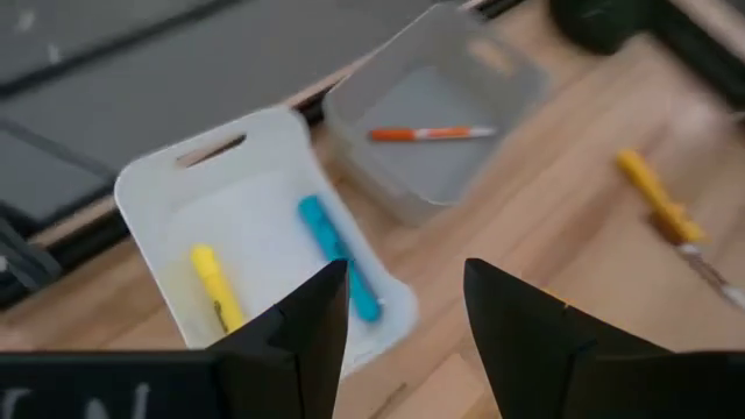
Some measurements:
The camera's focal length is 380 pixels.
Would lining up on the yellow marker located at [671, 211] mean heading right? yes
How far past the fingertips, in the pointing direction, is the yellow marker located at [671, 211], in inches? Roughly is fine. about 12in
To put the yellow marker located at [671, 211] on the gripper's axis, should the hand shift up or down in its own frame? down
